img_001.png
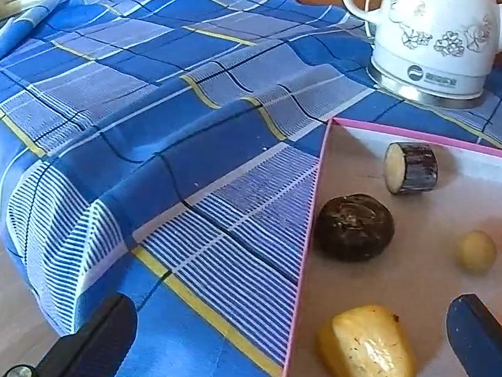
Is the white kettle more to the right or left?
Right.
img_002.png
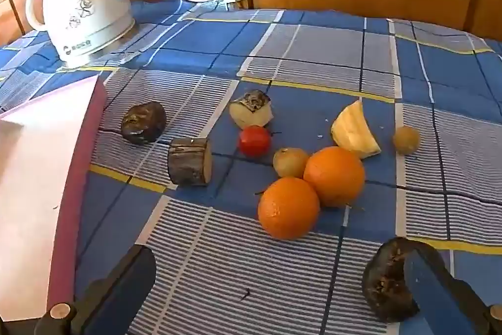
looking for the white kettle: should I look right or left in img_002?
Left.
